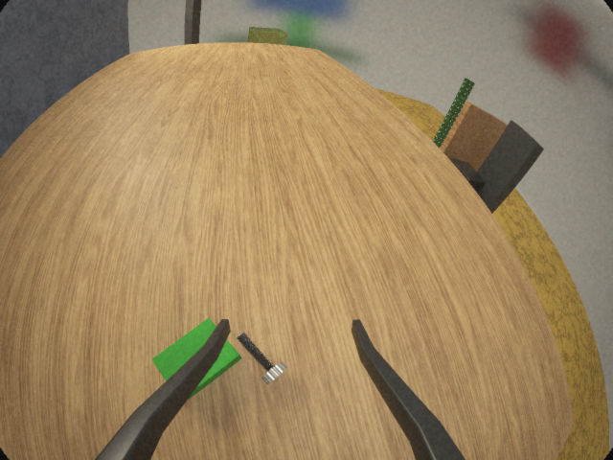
Query: the point at <129, 236> vs the bolt located at <261, 359>, which is further away
Result: point at <129, 236>
Query: the block located at <189, 348> vs the point at <363, 159>, which is further away
Result: point at <363, 159>
Query: the point at <354, 379> vs the point at <402, 174>, which is further away
Result: point at <402, 174>
Query: the point at <353, 143> vs the point at <447, 147>, which is further away
Result: point at <447, 147>
Query: How far is the bolt located at <261, 359> to the block located at <189, 348>, in cm? A rough figure will do. Digits only.
Result: 5
Query: What's the range from the camera to the point at <206, 284>, in cm? A rough figure will do. Digits only.
Result: 18
Query: Q: distance between the point at <353, 143> and the point at <354, 379>, in cm? A rough figure will do. Digits only.
Result: 34
Query: How far would I have to move to get from the point at <129, 236> to the point at <363, 159> in a straight line, in cm? A rough figure will do. Digits only.
Result: 33
